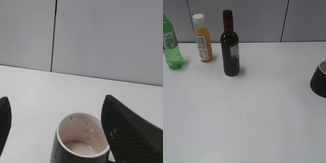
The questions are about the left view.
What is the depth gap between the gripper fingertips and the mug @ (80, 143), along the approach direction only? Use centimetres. About 12.1 centimetres, forward only.
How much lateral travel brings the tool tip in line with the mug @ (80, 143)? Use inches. Approximately 1.7 inches right.
